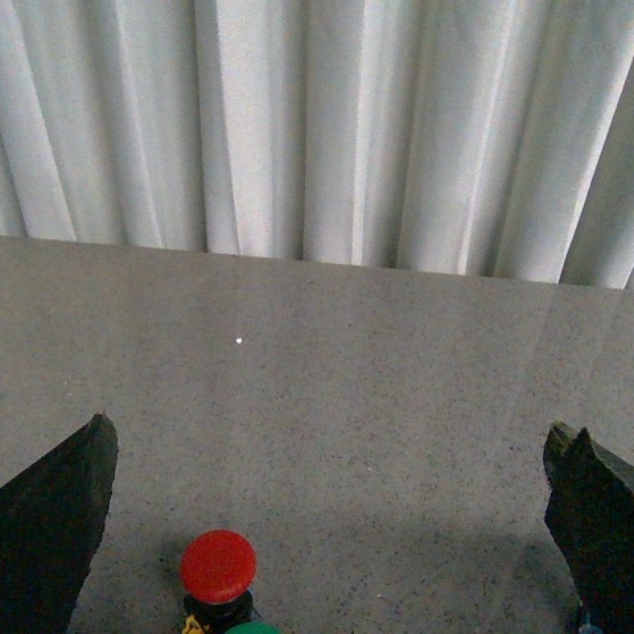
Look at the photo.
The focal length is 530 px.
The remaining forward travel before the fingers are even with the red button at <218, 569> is 8.3 centimeters.
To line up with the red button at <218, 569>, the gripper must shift left.
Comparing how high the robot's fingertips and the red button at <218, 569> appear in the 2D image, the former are higher.
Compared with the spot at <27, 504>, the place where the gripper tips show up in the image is higher.
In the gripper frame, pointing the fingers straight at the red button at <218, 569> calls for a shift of 3.8 centimeters left and 15.9 centimeters down.
